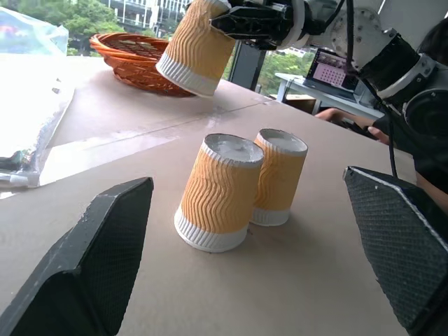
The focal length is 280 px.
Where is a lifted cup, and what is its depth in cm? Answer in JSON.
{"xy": [194, 43], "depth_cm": 29.5}
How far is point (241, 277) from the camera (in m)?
0.21
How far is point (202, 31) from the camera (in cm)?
28.8
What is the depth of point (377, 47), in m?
0.31
